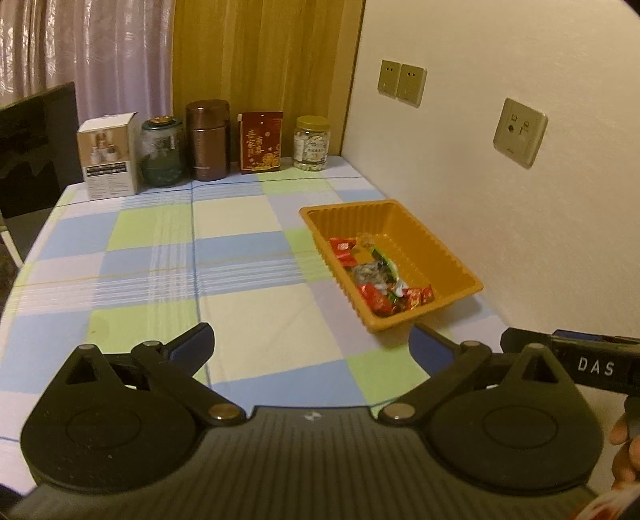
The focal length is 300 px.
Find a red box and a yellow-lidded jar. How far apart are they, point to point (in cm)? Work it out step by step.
Red box: at (262, 141), depth ≈ 70.6 cm
Yellow-lidded jar: at (312, 143), depth ≈ 74.8 cm
Difference in the image plane ≈ 12.4 cm
Depth difference = 74.8 − 70.6 = 4.2 cm
Distance = √(difference in the image plane² + depth difference²) = √(12.4² + 4.2²) = 13.1 cm
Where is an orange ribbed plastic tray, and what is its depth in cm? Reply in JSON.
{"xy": [440, 256], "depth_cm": 47.5}
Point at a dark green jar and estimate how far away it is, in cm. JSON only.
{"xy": [162, 154], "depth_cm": 61.4}
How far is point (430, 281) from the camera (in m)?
0.492
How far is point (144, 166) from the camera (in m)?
0.627
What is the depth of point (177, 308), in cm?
39.9
